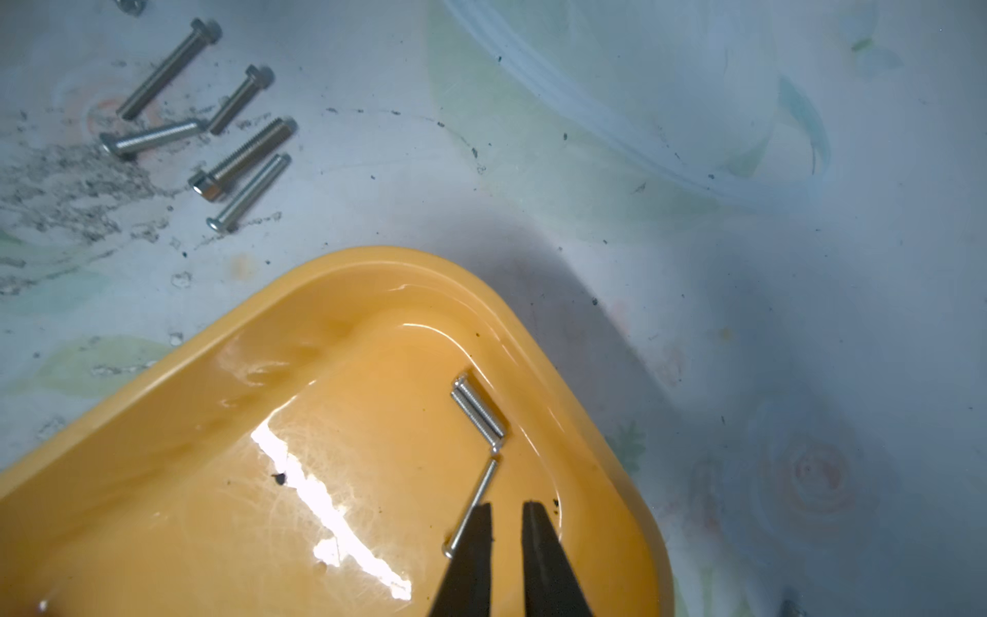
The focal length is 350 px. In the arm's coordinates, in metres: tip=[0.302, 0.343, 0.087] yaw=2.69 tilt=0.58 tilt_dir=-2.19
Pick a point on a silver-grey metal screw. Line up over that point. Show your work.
Silver-grey metal screw: at (221, 223)
Spot straight below the gripper: (484, 449)
Gap right in the image ≈ -0.125 m
Gap up in the image ≈ 0.097 m
Image right, in the arm's axes = (cos(yaw), sin(yaw)) = (cos(2.69), sin(2.69)) = (-0.900, 0.436)
Image up, in the arm's axes = (-sin(yaw), cos(yaw)) = (-0.436, -0.900)
Move = gap right × image right + gap up × image up = -0.125 × (-0.900, 0.436) + 0.097 × (-0.436, -0.900) = (0.070, -0.142) m
Target = tip + move = (0.302, 0.343) + (0.070, -0.142) = (0.372, 0.201) m
Distance to move = √(0.070² + (-0.142)²) = 0.158 m
Lined up before the move (within 0.02 m)? 0.158 ≥ 0.02, so no
